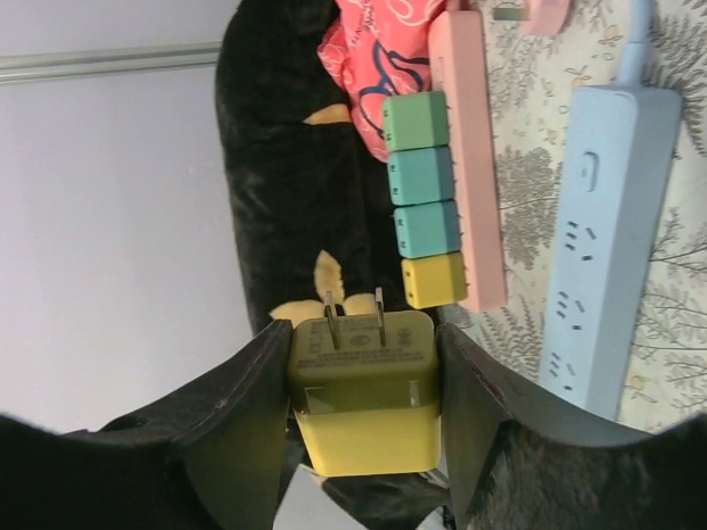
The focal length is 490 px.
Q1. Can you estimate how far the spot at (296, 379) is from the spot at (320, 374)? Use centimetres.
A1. 0.6

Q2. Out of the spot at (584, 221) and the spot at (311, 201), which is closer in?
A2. spot at (584, 221)

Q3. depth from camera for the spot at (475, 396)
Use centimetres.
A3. 9.3

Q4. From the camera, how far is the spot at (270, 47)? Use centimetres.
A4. 55.9

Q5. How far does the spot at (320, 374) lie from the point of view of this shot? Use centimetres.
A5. 12.7

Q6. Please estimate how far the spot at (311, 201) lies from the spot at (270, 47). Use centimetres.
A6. 18.1

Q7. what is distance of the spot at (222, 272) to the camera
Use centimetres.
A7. 80.9

